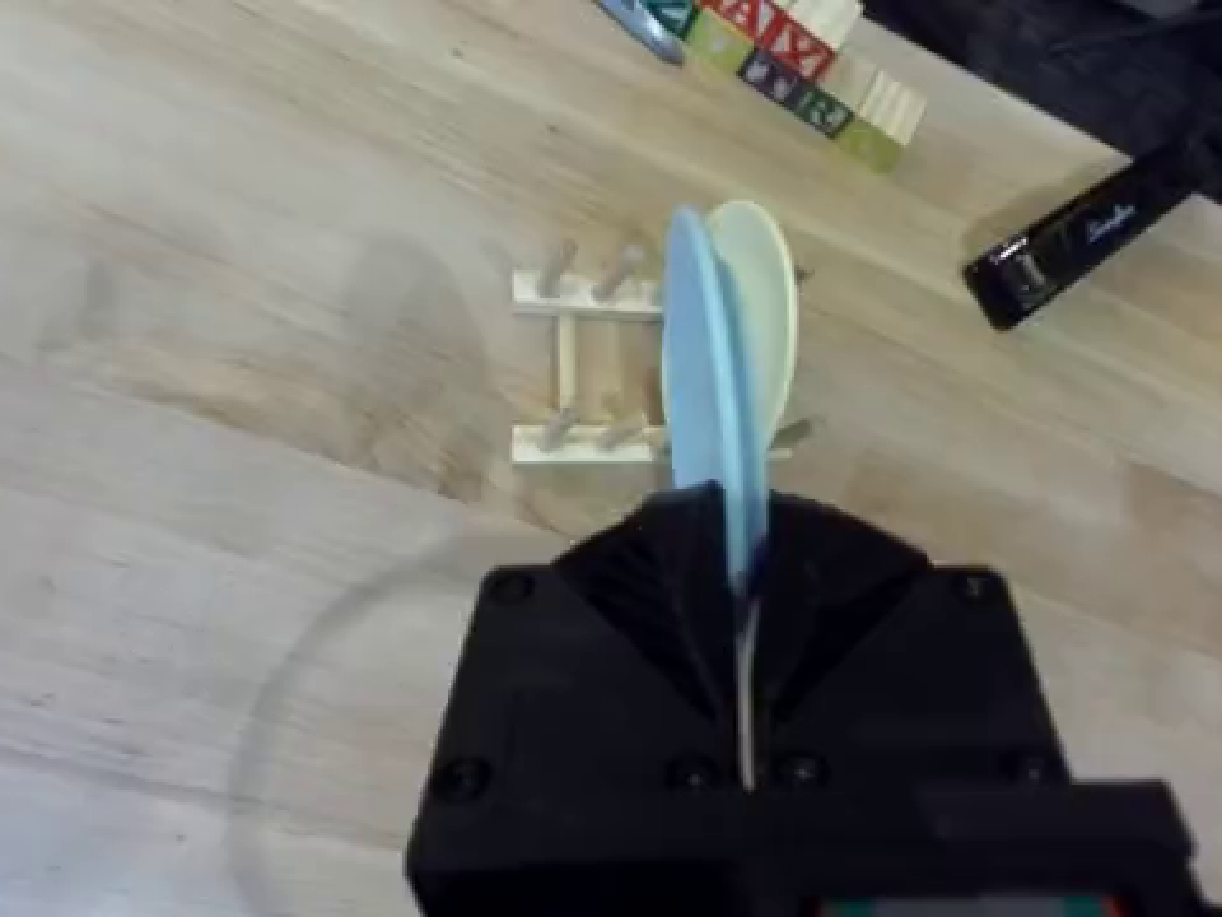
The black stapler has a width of 33 millimetres.
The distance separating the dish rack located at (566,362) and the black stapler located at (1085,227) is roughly 256 millimetres.
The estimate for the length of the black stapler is 140 millimetres.
